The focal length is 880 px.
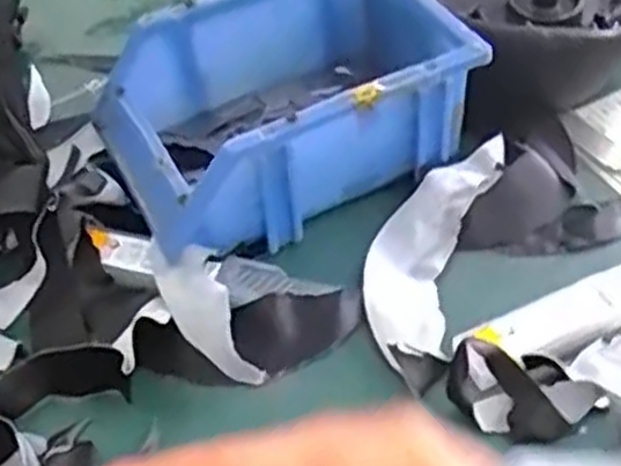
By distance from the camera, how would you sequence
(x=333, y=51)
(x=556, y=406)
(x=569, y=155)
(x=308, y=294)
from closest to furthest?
(x=556, y=406)
(x=308, y=294)
(x=569, y=155)
(x=333, y=51)

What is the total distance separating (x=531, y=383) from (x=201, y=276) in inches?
6.25

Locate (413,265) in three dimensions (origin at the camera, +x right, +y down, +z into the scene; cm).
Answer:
(5.1, 1.6, 43.4)

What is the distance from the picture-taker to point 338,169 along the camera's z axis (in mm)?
436

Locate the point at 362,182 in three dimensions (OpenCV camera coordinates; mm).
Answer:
(27, -26, 454)

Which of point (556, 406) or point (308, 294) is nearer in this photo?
point (556, 406)

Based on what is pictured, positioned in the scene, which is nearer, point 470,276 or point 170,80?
point 470,276

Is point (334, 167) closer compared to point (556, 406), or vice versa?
point (556, 406)

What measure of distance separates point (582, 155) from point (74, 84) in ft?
1.045

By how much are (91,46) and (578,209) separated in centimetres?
33.9

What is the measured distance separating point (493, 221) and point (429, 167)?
44 millimetres

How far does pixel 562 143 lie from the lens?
1.554 ft

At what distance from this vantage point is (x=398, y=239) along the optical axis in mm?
442

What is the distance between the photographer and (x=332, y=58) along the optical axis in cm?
53.1

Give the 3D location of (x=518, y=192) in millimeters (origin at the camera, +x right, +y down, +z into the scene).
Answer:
(106, -21, 445)

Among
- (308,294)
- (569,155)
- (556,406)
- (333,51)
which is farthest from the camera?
(333,51)

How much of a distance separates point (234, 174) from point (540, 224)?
6.27 inches

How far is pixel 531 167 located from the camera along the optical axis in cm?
45.1

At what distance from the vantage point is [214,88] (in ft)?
1.641

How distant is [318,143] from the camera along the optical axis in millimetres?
413

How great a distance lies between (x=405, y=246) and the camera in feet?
1.441

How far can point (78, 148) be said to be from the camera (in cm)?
49.8

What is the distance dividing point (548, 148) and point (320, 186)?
127 millimetres
